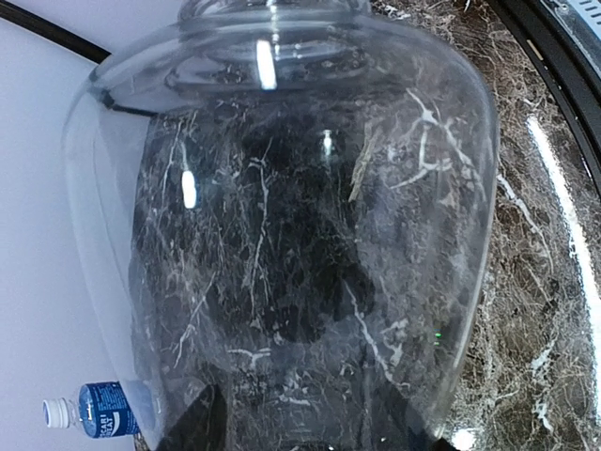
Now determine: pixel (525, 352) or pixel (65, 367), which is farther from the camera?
Pixel (65, 367)
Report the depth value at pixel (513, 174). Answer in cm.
22.3 centimetres
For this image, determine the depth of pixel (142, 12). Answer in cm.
57.5 centimetres
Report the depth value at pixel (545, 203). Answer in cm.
20.2 centimetres
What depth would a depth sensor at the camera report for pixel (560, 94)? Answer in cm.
20.2 centimetres
